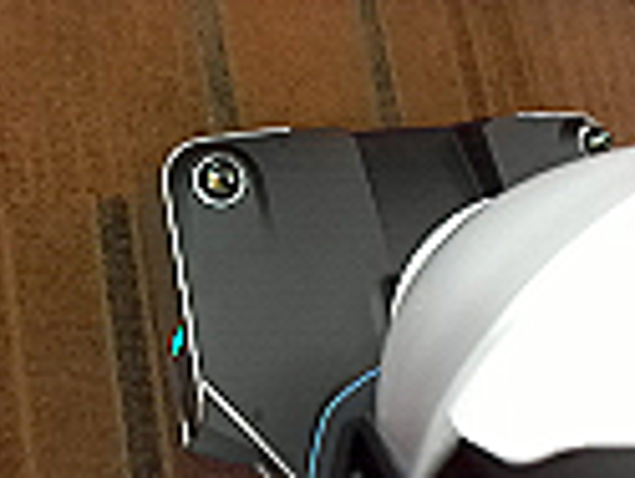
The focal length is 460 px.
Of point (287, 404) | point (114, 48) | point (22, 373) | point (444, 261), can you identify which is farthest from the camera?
point (114, 48)

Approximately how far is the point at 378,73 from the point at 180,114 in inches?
15.61

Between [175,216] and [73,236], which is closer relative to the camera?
[175,216]

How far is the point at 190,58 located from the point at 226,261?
1.501 feet

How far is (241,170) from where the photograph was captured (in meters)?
0.498

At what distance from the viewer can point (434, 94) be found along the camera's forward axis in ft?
3.124

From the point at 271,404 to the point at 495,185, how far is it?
389 mm

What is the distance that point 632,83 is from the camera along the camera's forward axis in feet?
3.890

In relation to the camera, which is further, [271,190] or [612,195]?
[271,190]

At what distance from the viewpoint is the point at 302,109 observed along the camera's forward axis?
835 millimetres

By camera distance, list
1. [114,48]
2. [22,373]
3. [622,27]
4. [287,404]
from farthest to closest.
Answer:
[622,27] > [114,48] > [22,373] > [287,404]

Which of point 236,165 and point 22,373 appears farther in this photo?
point 22,373

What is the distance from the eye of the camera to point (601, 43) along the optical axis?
1168 millimetres

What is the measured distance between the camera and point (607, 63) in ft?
3.812

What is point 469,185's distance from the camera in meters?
0.613

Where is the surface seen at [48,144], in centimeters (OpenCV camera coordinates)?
(-39.7, -13.9, 67.7)

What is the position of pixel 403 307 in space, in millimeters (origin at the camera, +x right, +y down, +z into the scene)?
(37, 29, 197)

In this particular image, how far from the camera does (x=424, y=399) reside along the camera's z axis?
16.1 cm

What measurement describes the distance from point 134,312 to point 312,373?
13.34 inches

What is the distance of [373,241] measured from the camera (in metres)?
0.517

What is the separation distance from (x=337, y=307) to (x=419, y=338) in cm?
31.7

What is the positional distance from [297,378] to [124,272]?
356 mm

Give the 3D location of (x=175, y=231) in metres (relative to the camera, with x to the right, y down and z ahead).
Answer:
(-0.142, -0.008, 0.459)
